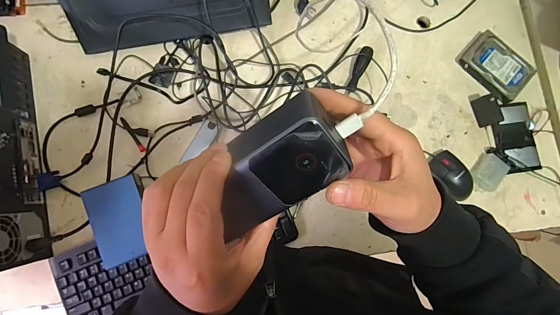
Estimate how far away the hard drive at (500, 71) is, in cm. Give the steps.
Opposite edges: (468, 43), (523, 89)
Actual size ≈ 15.9 cm
Size in pixels = √((523 - 468)² + (89 - 43)²) = 72 px
Focal length ≈ 300 px
Depth = focal length × actual size / size in pixels = 300 × 15.9 / 72 = 66.2 cm
